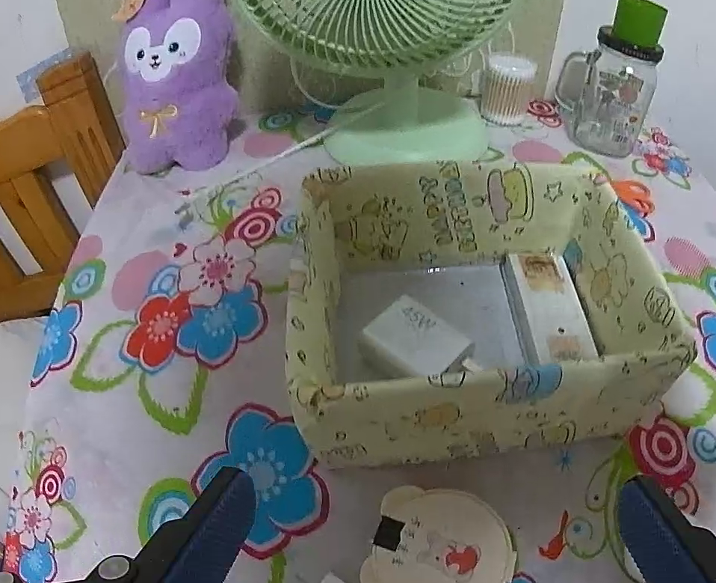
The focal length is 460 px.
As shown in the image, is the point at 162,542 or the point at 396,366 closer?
the point at 162,542

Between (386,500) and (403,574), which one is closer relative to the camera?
(403,574)

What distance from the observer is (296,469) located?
26.1 centimetres

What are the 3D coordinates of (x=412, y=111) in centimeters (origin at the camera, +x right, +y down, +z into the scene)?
(5.1, -18.7, 44.9)

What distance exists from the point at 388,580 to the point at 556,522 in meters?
0.104

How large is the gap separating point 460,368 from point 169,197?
0.346 metres

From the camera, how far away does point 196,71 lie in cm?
40.9

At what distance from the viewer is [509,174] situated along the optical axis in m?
0.280

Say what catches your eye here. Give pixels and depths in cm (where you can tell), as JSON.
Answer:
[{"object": "round cream bear-eared case", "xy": [439, 557], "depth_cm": 20.7}, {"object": "glass mug-jar", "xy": [615, 97]}, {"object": "fuzzy purple plush", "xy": [178, 75], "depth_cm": 40.3}, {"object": "fabric-covered storage box", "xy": [488, 419], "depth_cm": 20.2}, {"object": "long white box", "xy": [551, 307], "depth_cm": 28.7}, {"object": "white charger block", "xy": [413, 333], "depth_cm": 27.4}]

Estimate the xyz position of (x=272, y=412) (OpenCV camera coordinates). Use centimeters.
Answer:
(-5.7, 7.6, 28.6)

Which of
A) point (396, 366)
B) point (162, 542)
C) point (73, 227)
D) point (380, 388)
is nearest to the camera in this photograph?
point (162, 542)

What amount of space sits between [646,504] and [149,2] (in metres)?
0.553

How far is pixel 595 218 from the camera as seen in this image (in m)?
0.273

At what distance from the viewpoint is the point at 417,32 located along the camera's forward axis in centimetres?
29.3

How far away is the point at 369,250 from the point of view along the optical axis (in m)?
0.321

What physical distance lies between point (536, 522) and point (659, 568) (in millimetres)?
177

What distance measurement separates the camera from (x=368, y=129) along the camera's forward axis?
0.458m

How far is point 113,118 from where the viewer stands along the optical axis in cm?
51.0
